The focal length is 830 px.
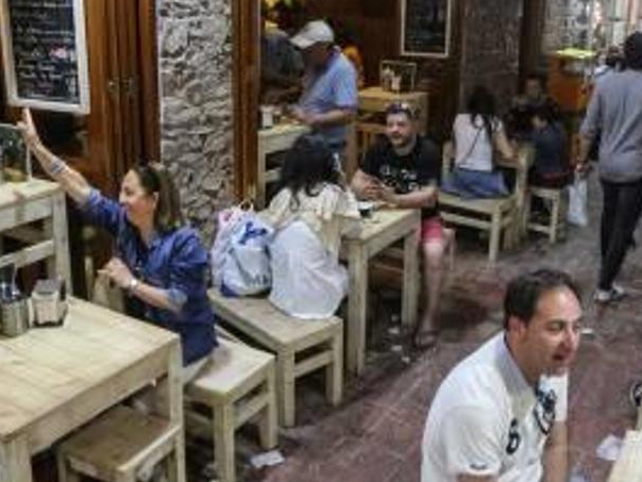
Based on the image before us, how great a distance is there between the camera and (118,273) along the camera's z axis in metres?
3.59

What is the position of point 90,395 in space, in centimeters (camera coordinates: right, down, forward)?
(-77, 52, 285)

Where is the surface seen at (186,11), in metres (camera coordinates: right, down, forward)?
(-0.74, -1.27, 4.71)

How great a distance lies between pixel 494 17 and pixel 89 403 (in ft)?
25.4

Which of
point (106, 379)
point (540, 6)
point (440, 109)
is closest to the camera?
point (106, 379)

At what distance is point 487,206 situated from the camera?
667cm

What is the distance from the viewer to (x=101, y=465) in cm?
307

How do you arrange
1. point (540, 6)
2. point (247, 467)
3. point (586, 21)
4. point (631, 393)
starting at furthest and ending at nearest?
1. point (586, 21)
2. point (540, 6)
3. point (631, 393)
4. point (247, 467)

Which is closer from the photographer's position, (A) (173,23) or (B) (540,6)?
(A) (173,23)

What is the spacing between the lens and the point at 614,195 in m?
5.85

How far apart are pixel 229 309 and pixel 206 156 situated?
3.71 feet

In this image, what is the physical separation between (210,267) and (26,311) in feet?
4.79

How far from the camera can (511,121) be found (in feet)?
24.1

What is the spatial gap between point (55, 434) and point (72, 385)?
0.17m

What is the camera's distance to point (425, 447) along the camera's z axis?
7.87 ft

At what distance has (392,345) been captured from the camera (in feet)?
17.1

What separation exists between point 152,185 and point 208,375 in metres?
0.86

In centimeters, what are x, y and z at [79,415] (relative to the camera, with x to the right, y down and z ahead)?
(-80, 58, 283)

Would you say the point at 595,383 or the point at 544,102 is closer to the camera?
the point at 595,383

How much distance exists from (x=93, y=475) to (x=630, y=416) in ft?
9.21

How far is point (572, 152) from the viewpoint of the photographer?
9.09 meters

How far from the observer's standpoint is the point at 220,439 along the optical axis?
12.0ft
